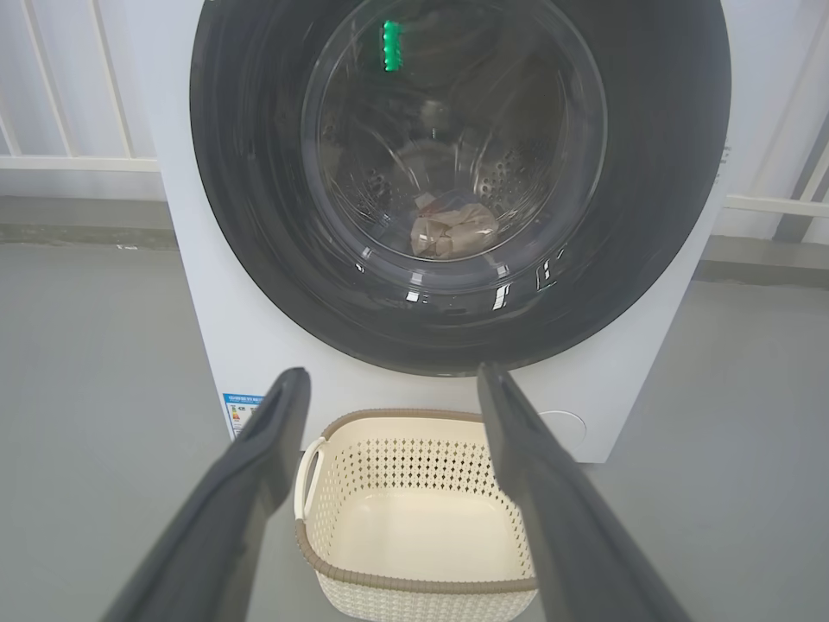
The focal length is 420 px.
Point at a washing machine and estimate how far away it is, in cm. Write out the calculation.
Pixel: (561, 154)
Edges: (175, 231), (709, 231)
Span in pixels = 709 - 175 = 534 px
True span ~ 56.6 cm
Distance = focal length * true span / span in pixels = 420 * 56.6 / 534 = 44.5 cm
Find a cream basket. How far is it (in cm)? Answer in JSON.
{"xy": [408, 519], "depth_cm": 57.0}
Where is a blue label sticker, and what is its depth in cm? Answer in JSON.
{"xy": [238, 404], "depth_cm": 58.7}
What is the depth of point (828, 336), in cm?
97.3
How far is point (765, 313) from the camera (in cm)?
106.6
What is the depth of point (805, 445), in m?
0.68
